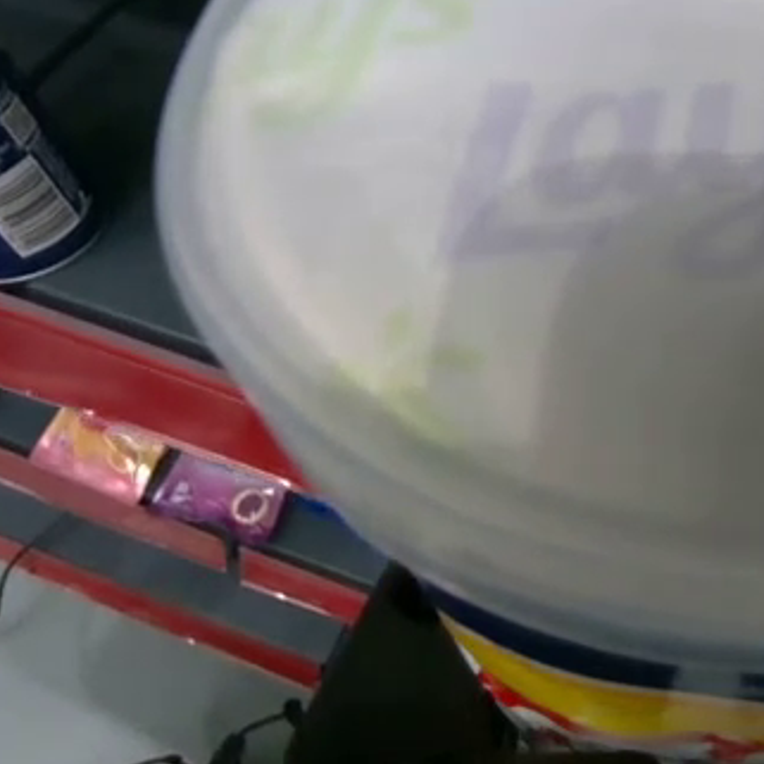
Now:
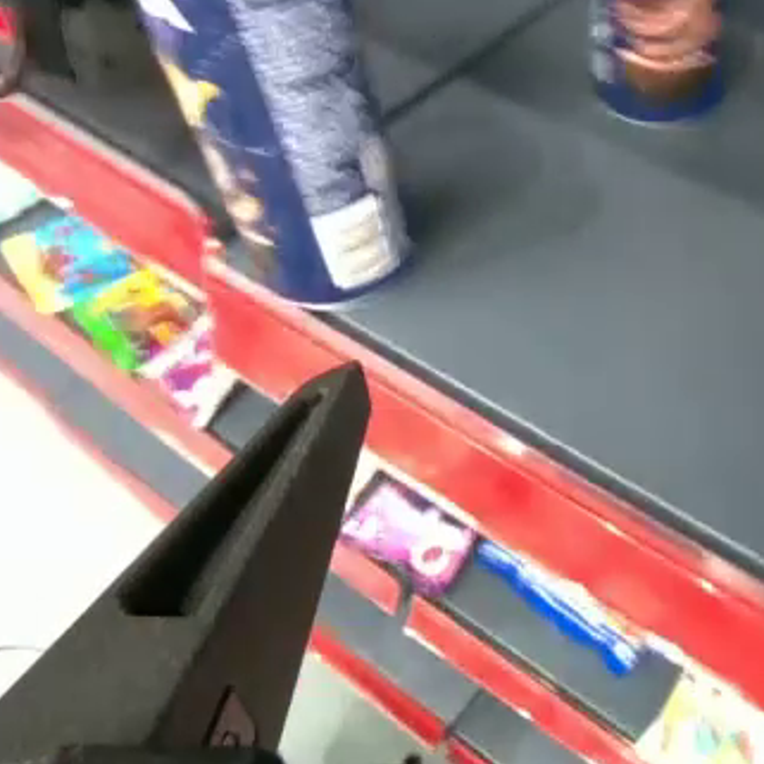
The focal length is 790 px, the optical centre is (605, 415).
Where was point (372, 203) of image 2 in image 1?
[34, 166]
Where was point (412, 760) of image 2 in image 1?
[292, 704]
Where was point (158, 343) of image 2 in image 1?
out of view
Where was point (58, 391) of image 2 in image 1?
out of view
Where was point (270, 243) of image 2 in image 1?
out of view
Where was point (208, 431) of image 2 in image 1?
out of view
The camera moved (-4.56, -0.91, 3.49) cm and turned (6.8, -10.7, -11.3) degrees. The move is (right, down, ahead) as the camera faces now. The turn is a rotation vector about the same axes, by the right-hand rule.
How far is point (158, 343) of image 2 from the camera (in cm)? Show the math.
Match in image 1: out of view, so can't triangulate
Depth by eye ≈ 81.6 cm
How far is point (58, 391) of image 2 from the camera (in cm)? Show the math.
Match in image 1: out of view, so can't triangulate
Depth by eye ≈ 118.6 cm
